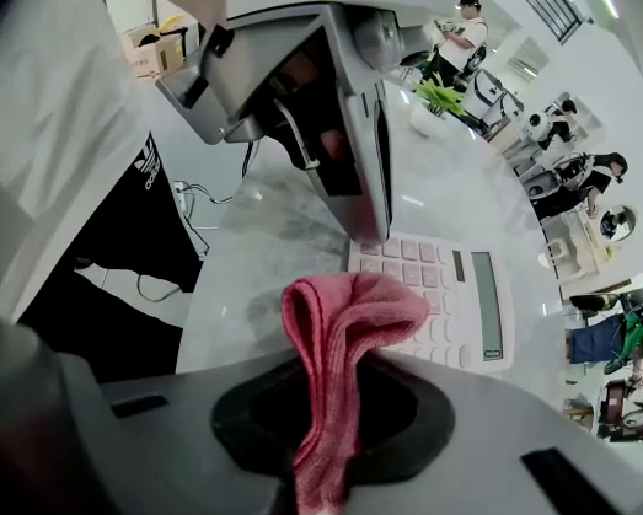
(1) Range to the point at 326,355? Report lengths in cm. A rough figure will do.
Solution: 8
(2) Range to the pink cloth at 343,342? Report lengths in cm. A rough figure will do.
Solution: 8
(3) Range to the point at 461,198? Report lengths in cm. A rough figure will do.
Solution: 22
